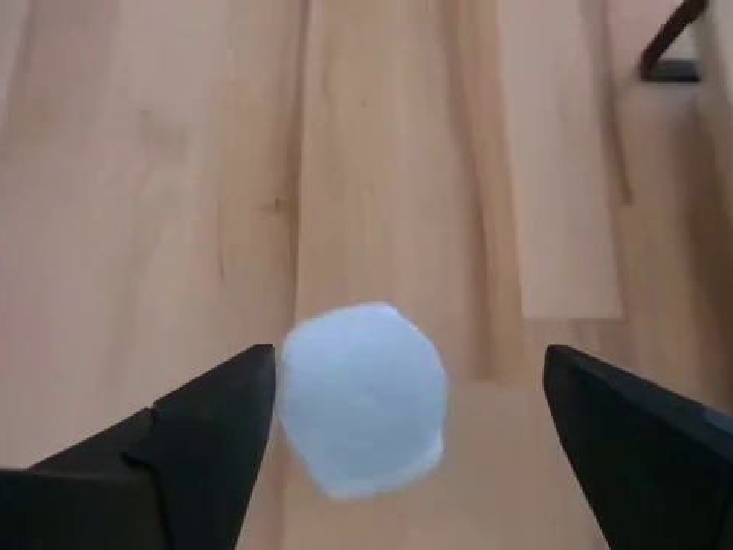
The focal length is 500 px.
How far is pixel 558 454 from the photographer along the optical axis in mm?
188

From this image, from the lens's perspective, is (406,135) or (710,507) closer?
(710,507)

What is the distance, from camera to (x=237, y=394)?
0.082m

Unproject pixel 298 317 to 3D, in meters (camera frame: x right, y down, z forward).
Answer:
(-0.028, 0.017, 0.203)

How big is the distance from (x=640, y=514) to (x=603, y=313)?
142 mm

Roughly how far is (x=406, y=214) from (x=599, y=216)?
8.4 centimetres

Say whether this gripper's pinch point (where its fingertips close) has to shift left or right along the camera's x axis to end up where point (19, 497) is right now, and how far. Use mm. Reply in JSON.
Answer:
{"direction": "left", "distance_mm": 38}

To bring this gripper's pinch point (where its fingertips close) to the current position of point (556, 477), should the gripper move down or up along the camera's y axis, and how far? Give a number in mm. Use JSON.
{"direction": "down", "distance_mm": 58}

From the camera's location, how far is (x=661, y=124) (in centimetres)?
22.9

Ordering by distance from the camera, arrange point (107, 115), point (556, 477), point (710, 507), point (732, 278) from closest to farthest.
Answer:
point (710, 507), point (556, 477), point (732, 278), point (107, 115)

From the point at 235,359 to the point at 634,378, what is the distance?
73mm

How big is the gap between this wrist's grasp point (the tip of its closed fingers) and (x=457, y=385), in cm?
9.3

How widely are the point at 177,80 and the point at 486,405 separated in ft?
0.668

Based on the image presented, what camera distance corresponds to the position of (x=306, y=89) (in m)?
0.235

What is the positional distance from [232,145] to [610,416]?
7.67 inches

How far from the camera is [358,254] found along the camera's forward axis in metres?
0.211

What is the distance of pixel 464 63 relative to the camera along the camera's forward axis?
0.785ft

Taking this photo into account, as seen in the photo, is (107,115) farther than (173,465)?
Yes

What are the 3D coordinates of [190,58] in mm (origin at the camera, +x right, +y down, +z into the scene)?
(-86, -105, 240)

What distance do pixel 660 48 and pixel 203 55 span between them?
214mm

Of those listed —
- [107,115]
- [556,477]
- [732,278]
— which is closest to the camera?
[556,477]

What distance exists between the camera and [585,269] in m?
0.209

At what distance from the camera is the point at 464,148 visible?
8.88 inches

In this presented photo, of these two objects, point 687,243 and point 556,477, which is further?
point 687,243

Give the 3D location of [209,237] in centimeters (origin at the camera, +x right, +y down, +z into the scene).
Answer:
(-6.7, -1.6, 21.3)

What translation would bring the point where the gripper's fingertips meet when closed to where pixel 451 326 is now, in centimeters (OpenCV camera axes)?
(2.3, 0.2, 9.3)

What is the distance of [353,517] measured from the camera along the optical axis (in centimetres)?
18.2
